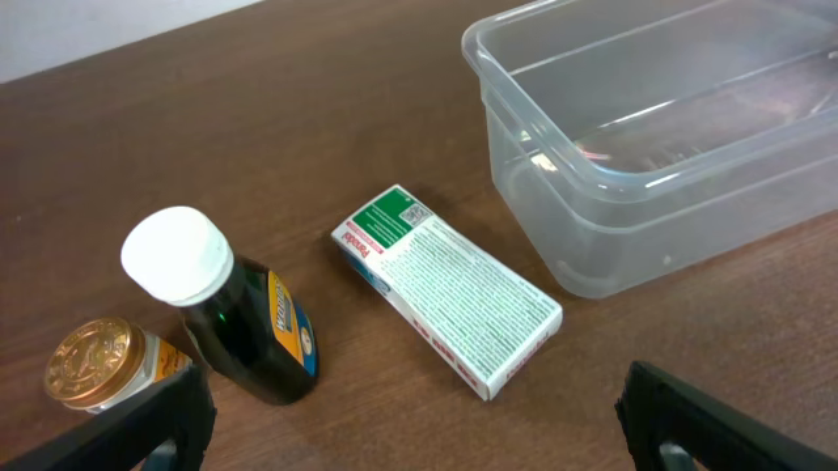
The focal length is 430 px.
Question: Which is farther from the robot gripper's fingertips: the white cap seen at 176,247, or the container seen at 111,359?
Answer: the container

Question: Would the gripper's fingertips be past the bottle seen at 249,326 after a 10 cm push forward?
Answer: yes

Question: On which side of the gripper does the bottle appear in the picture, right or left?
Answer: left

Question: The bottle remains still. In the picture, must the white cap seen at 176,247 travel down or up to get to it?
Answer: down

